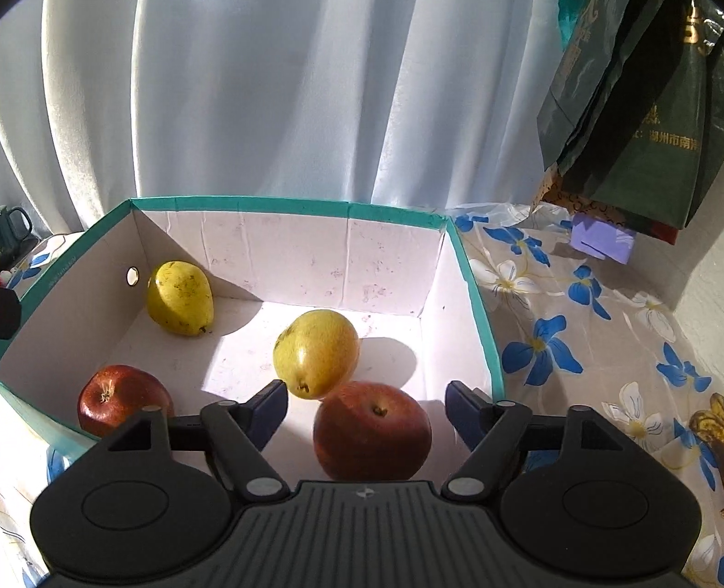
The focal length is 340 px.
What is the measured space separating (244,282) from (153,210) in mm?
112

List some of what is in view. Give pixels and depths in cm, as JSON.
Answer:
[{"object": "teal box", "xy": [292, 203], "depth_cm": 25.7}, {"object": "floral tabletop", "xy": [590, 318], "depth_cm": 34.2}, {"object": "pear", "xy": [181, 297], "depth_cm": 25.4}, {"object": "apple", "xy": [114, 396], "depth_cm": 16.0}]

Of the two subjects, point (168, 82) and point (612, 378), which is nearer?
point (612, 378)

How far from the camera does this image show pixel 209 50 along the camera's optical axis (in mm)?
300

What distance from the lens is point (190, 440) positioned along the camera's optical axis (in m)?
0.078

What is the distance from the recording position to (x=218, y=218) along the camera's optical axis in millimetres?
266

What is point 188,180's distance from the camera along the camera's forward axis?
16.09 inches

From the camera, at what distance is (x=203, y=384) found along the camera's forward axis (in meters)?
0.243

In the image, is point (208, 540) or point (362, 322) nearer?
point (208, 540)

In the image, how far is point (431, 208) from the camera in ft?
1.662

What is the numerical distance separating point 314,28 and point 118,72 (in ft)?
0.828

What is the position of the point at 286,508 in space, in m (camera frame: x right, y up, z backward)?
(-0.013, -0.036, -0.049)

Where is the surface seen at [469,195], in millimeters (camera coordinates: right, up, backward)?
(168, 155, -504)

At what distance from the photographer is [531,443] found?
0.079 metres

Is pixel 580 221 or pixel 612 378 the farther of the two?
pixel 580 221

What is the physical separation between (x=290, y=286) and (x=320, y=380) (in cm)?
12.3

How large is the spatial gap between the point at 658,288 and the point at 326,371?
0.524m

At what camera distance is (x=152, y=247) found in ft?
0.932
